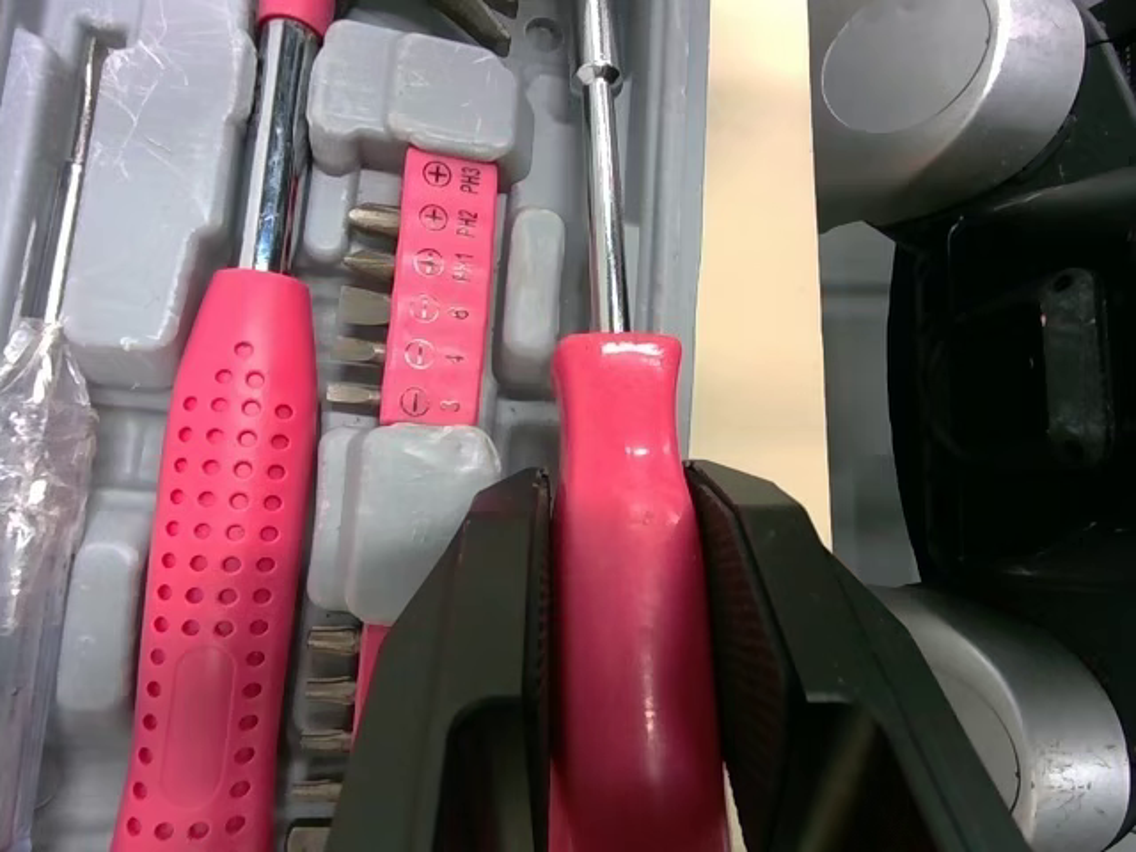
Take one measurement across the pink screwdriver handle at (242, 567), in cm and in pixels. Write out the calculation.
True size: about 2.1 cm
Edge pixels: (149, 557), (297, 573)
Size in pixels = sqrt((297 - 149)^2 + (573 - 557)^2) = 149 px
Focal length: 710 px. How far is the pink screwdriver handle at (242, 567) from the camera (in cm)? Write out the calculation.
Depth = focal length * true size / size in pixels = 710 * 2.1 / 149 = 10.0 cm
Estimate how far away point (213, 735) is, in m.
0.101
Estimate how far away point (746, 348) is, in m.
0.140
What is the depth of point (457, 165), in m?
0.117
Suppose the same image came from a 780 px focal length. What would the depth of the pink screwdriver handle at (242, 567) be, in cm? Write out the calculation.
Depth = focal length * true size / size in pixels = 780 * 2.1 / 149 = 11.0 cm
